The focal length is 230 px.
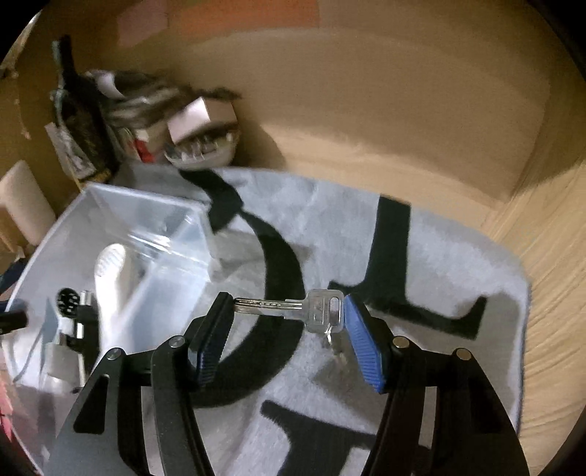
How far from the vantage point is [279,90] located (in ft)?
0.830

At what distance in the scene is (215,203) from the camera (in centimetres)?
25.6

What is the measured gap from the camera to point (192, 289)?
0.187 metres

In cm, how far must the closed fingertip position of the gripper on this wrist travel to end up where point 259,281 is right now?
7.0

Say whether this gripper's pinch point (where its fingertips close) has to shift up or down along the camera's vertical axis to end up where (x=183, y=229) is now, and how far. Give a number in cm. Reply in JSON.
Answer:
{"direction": "up", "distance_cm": 4.6}

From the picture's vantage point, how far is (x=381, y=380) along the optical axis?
0.203 feet

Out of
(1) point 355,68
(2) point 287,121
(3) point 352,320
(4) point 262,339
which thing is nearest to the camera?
(3) point 352,320

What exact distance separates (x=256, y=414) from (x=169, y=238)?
0.169 m

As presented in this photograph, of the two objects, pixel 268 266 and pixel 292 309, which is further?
pixel 268 266

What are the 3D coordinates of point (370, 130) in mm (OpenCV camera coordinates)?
(108, -146, 253)

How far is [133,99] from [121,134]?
0.182 ft

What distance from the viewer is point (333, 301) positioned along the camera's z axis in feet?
0.384

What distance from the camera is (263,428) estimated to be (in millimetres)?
118

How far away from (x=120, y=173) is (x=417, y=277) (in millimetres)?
406

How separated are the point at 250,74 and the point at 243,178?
151 mm

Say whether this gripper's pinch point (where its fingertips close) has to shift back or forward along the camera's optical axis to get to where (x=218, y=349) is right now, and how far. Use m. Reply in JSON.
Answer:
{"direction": "back", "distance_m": 0.043}

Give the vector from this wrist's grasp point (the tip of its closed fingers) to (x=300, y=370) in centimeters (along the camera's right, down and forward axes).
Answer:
(0.9, 5.7, 1.8)

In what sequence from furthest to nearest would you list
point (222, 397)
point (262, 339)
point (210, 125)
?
point (210, 125) → point (262, 339) → point (222, 397)

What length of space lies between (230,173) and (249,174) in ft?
0.081

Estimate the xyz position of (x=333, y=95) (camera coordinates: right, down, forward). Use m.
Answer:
(0.058, -0.185, 0.237)

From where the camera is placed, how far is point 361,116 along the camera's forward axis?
24.4 centimetres

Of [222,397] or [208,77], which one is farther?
[208,77]

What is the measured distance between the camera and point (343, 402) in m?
0.130

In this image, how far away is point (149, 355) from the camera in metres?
0.070

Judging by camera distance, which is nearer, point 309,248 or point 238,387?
point 238,387

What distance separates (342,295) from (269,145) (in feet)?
0.901

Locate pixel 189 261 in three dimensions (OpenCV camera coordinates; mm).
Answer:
(-90, 17, 195)
